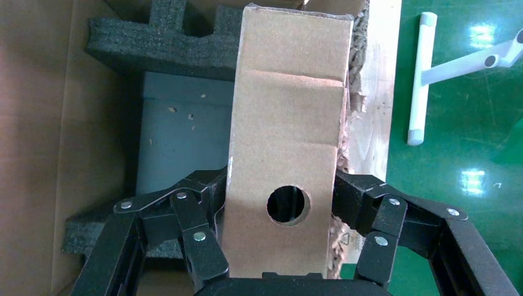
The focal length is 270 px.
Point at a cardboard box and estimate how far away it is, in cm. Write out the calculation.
Pixel: (293, 58)
Opposite edges: (230, 139), (336, 149)
Size in pixels = sqrt((336 - 230)**2 + (149 - 139)**2) = 106 px
True size ~ 5.0 cm
Depth = focal length * true size / size in pixels = 270 * 5.0 / 106 = 12.7 cm
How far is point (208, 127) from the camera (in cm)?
44.4
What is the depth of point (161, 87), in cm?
41.6
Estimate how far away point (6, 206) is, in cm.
25.5
